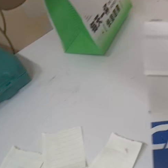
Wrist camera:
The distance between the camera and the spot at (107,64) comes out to 593 millimetres.
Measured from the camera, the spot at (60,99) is 557 millimetres away.
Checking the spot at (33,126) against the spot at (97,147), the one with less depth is the spot at (97,147).
